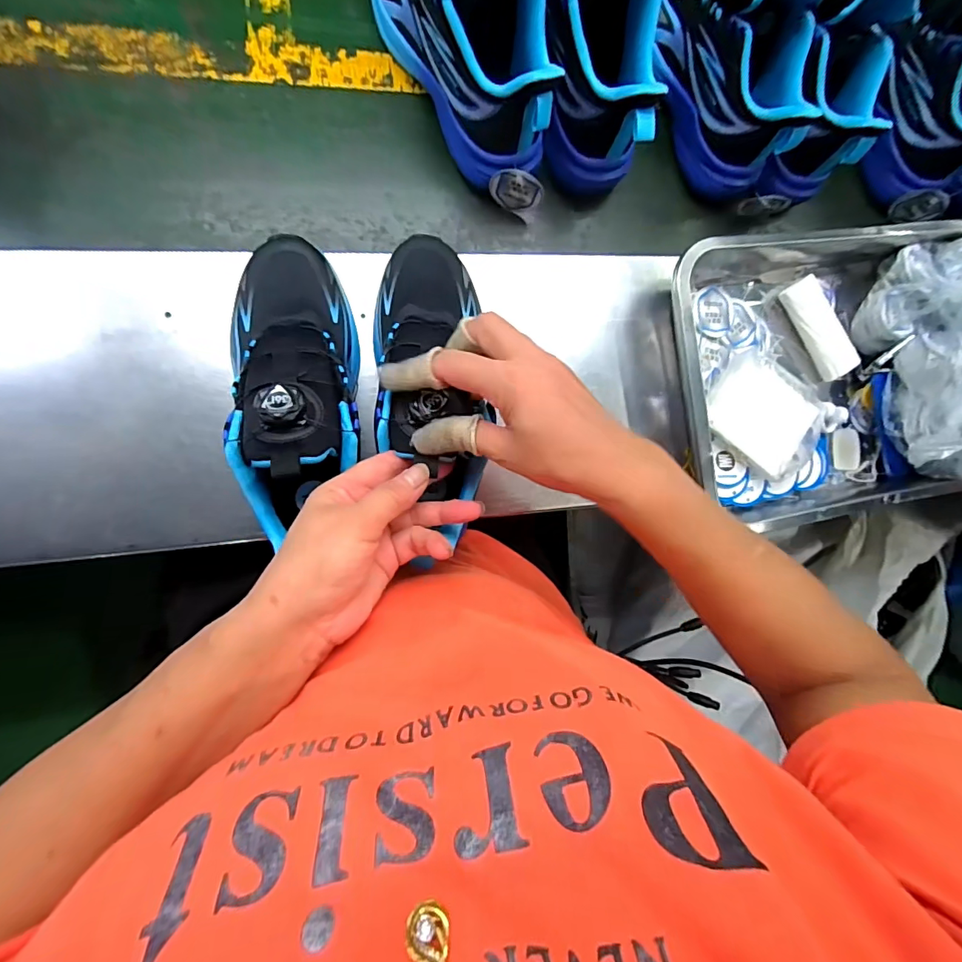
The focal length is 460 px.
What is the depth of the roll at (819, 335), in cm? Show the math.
Opposite edges: (793, 282), (844, 377)
Actual span ~ 10.8 cm
Span in pixels = sqrt((844 - 793)**2 + (377 - 282)**2) = 108 px
Distance = focal length * actual span / span in pixels = 460 * 10.8 / 108 = 46.0 cm
